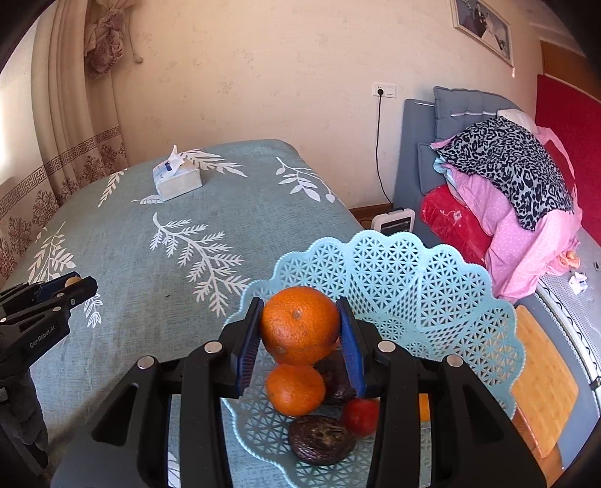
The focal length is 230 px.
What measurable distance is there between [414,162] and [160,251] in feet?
4.878

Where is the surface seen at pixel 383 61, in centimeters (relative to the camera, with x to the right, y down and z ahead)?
(52.0, -112.2, 99.3)

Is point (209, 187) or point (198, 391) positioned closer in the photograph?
point (198, 391)

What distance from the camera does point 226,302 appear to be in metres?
0.230

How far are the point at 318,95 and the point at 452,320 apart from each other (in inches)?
50.63

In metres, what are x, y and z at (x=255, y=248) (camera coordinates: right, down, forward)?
(-0.053, 0.002, 0.296)

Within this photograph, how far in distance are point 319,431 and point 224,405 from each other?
0.085 metres

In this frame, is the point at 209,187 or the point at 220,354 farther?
the point at 209,187

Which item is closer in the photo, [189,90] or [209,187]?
[209,187]

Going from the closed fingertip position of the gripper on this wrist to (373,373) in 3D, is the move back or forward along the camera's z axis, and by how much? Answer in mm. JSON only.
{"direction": "back", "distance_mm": 64}

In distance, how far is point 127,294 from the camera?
234 mm

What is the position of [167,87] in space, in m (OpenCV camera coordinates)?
(-0.666, -0.819, 0.837)

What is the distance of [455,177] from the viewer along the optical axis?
1038mm

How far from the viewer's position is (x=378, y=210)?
1.627m

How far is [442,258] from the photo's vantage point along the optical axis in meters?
0.181

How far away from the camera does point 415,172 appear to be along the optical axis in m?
1.308

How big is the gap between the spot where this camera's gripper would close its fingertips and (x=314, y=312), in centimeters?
3.3

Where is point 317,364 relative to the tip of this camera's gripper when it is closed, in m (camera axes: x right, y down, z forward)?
(0.013, 0.047, 0.020)

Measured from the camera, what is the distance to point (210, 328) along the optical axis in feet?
0.674

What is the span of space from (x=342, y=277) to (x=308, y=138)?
1.198 metres

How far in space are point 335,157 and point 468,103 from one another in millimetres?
1043

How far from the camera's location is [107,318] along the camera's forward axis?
0.204 m

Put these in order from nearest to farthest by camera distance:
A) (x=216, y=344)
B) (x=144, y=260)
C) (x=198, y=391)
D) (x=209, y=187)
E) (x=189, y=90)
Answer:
(x=198, y=391) → (x=216, y=344) → (x=144, y=260) → (x=209, y=187) → (x=189, y=90)

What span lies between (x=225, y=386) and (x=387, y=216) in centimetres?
131.0

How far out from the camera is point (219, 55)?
81.7 centimetres

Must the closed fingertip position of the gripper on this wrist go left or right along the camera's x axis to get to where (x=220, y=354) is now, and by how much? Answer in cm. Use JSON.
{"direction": "left", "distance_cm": 2.8}

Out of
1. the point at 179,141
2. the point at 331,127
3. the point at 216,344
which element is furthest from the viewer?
the point at 331,127
